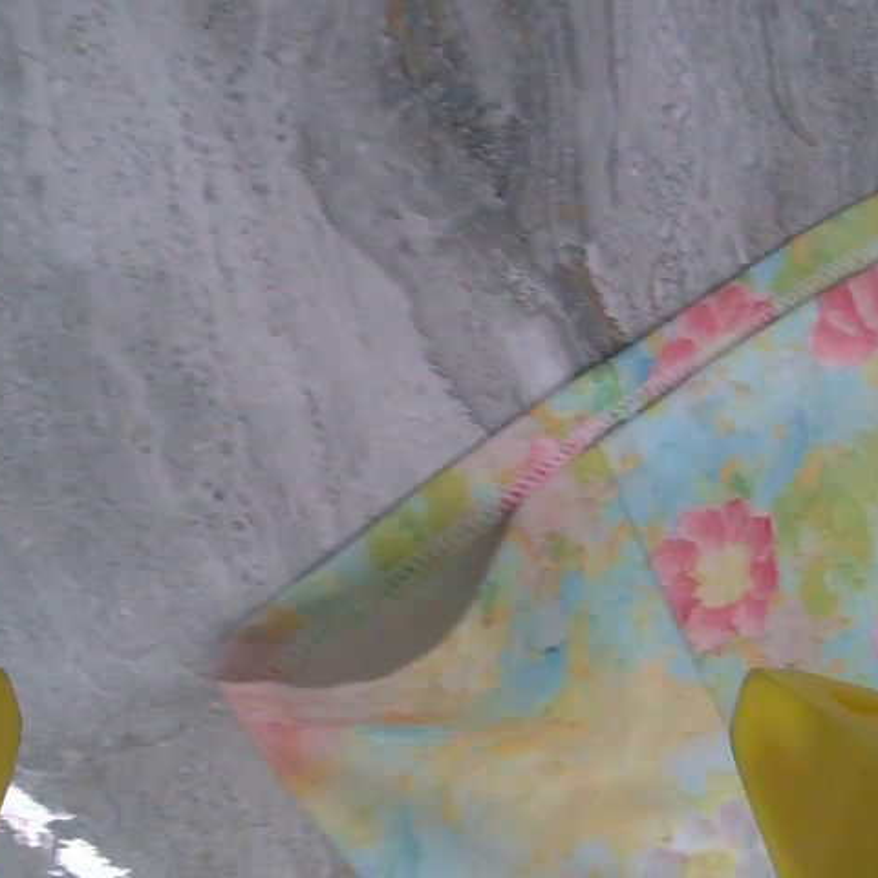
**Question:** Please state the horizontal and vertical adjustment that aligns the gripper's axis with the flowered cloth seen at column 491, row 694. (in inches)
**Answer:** 1.2 in to the right and 2.8 in down

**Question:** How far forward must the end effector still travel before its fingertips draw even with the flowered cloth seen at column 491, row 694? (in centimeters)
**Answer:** ~7.3 cm

